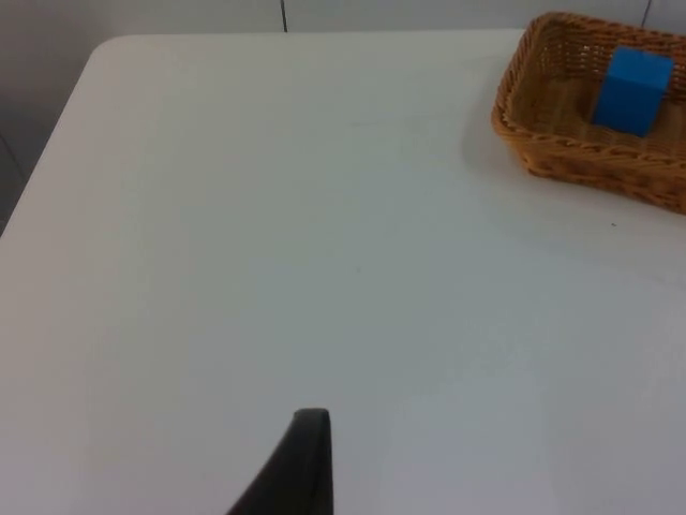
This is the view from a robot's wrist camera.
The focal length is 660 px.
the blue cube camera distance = 55.3 centimetres.
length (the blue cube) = 7.0 centimetres.
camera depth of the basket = 63.4 centimetres.
